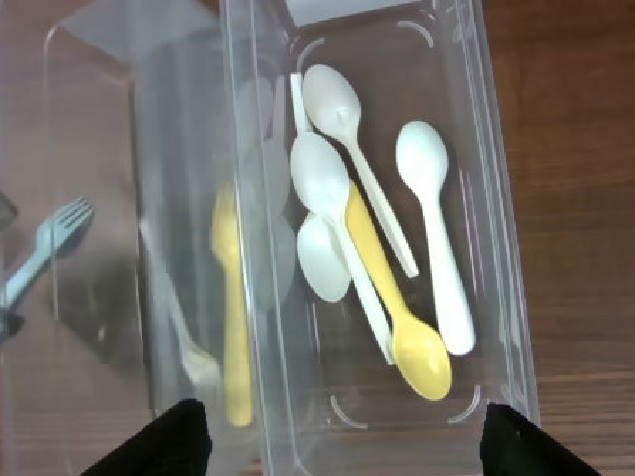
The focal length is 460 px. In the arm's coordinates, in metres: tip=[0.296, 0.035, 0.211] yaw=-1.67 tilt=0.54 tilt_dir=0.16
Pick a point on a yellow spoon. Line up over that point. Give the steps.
Yellow spoon: at (389, 307)
Spot straight below the gripper: (393, 336)
Error right in the picture ≈ -0.003 m
Error up in the picture ≈ 0.019 m
Picture right, in the arm's axes = (cos(yaw), sin(yaw)) = (cos(-1.67), sin(-1.67)) = (-0.099, -0.995)
Picture up, in the arm's axes = (-sin(yaw), cos(yaw)) = (0.995, -0.099)
Move = error right × picture right + error up × picture up = -0.003 × (-0.099, -0.995) + 0.019 × (0.995, -0.099) = (0.019, 0.001) m
Target = tip + move = (0.296, 0.035) + (0.019, 0.001) = (0.315, 0.036) m
Length of the move = √(0.019² + 0.001²) = 0.019 m
Lined up before moving (within 0.02 m)? 0.019 < 0.02, so yes
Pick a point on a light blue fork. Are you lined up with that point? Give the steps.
Light blue fork: at (43, 243)
Spot straight below the gripper: (393, 336)
Error right in the picture ≈ -0.279 m
Error up in the picture ≈ 0.066 m
Picture right, in the arm's axes = (cos(yaw), sin(yaw)) = (cos(-1.67), sin(-1.67)) = (-0.099, -0.995)
Picture up, in the arm's axes = (-sin(yaw), cos(yaw)) = (0.995, -0.099)
Move = error right × picture right + error up × picture up = -0.279 × (-0.099, -0.995) + 0.066 × (0.995, -0.099) = (0.093, 0.271) m
Target = tip + move = (0.296, 0.035) + (0.093, 0.271) = (0.389, 0.306) m
Length of the move = √(0.093² + 0.271²) = 0.287 m
Lined up (within 0.02 m)? 0.287 ≥ 0.02, so no
